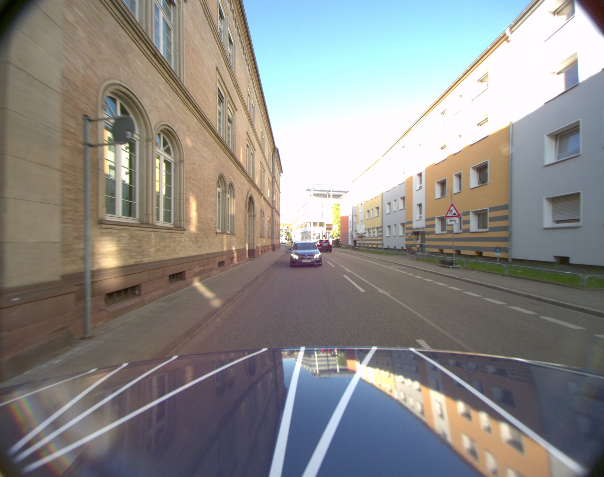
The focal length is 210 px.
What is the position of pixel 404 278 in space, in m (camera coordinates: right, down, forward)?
(4.46, 1.65, 9.36)

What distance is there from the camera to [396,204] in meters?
24.0

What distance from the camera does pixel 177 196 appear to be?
6.22 metres

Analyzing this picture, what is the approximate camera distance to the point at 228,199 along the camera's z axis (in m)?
11.5

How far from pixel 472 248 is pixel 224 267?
1464cm

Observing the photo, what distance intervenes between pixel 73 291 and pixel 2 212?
154cm

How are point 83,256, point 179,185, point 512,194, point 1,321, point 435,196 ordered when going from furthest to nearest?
point 435,196
point 512,194
point 179,185
point 83,256
point 1,321

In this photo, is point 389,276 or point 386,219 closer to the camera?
point 389,276

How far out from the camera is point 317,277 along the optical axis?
9.59 m

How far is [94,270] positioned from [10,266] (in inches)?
57.4

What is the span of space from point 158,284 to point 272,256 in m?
15.3

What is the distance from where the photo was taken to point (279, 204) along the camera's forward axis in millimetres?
37156

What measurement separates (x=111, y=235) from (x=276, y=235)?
27.8m

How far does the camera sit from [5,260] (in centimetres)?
227

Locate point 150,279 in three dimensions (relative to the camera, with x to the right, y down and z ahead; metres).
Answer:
(-3.56, 0.90, 4.94)

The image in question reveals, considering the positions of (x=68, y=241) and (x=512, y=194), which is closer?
(x=68, y=241)

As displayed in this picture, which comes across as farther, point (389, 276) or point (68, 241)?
point (389, 276)

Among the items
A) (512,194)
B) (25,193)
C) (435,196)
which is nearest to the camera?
(25,193)

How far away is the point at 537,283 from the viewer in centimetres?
744

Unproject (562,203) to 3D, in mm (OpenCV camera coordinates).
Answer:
(10852, -1568, 8880)

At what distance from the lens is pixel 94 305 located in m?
3.58

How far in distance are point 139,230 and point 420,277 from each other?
10459 millimetres

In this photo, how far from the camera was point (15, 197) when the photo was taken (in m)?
2.35
